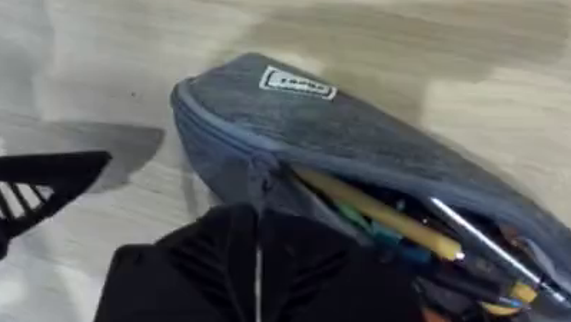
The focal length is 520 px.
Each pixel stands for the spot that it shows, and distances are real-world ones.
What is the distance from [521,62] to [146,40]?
0.210 meters

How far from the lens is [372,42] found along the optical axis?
29.6cm

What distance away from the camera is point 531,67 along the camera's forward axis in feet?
0.952

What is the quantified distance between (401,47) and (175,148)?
5.62 inches

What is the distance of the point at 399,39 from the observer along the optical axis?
29.5 cm

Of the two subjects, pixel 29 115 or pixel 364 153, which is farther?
pixel 29 115

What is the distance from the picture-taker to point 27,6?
1.026ft

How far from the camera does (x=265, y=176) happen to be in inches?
8.74

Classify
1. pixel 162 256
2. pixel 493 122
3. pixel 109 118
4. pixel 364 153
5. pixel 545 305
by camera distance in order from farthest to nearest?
1. pixel 109 118
2. pixel 493 122
3. pixel 545 305
4. pixel 364 153
5. pixel 162 256

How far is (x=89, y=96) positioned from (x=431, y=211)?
0.210 m

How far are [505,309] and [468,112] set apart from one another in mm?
107

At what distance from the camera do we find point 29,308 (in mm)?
341

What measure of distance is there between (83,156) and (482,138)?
0.211 m

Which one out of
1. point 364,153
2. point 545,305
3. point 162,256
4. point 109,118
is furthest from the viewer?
point 109,118

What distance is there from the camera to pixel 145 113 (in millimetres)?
315

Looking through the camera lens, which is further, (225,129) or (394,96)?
(394,96)

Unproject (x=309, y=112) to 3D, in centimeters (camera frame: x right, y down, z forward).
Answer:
(1.1, -2.2, 24.0)

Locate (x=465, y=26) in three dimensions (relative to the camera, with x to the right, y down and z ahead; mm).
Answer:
(96, -72, 291)

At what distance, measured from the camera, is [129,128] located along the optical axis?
0.317m

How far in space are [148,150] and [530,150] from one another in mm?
219

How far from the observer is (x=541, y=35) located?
11.32 inches

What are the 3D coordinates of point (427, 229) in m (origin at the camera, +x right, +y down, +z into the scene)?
(0.070, 0.035, 0.266)

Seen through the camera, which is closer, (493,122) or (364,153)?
(364,153)
